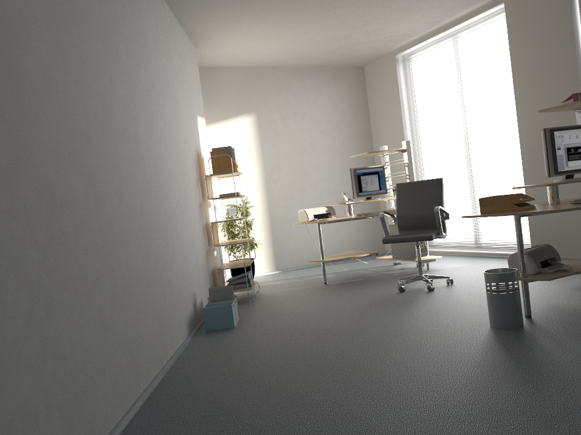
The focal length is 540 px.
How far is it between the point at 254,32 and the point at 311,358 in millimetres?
4208

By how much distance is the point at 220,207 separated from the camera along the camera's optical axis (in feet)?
24.5

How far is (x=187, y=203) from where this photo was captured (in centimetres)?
491

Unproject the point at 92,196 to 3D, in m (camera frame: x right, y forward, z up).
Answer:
(-0.97, 2.64, 0.10)

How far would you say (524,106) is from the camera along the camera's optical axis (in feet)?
19.7

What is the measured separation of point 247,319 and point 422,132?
13.8 feet

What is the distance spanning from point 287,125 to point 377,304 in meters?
3.94

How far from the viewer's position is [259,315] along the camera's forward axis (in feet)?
16.1

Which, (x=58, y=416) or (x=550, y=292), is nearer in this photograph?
(x=58, y=416)

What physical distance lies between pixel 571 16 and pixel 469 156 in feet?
6.64

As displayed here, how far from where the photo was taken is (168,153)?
173 inches

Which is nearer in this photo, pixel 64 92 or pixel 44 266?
pixel 44 266

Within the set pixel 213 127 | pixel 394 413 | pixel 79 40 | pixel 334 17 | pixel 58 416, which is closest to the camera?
pixel 58 416

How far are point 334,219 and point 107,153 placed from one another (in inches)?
135

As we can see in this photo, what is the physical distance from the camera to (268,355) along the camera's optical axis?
3.56m

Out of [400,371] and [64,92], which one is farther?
[400,371]

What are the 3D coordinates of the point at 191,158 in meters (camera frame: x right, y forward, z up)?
(-0.99, 5.39, 0.59)

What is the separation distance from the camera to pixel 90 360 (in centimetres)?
238

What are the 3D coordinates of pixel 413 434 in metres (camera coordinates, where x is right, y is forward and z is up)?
(0.49, 2.16, -0.87)

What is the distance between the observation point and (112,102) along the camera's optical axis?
3114 millimetres

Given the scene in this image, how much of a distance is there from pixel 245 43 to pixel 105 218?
4.43 m

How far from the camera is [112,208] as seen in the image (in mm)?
2902

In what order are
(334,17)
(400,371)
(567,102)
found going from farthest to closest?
(334,17) → (567,102) → (400,371)
